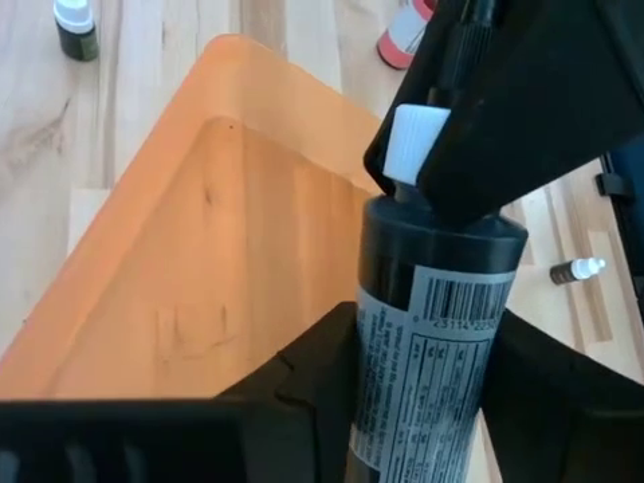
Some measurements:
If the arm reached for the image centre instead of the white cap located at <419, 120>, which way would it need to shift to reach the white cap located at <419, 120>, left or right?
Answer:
right
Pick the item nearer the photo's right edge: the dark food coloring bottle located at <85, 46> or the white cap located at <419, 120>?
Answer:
the white cap
